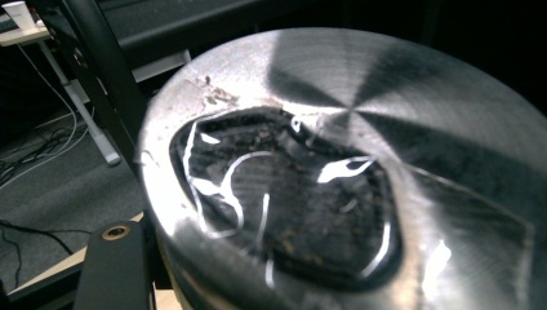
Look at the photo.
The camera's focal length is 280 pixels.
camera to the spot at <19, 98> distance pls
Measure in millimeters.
1861 mm.
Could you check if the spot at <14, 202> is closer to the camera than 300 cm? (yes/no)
Yes.
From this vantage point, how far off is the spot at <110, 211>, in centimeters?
147.1 cm.
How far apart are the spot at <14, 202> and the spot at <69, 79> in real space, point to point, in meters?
0.808 m.
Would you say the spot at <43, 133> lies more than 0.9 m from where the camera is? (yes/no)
Yes.
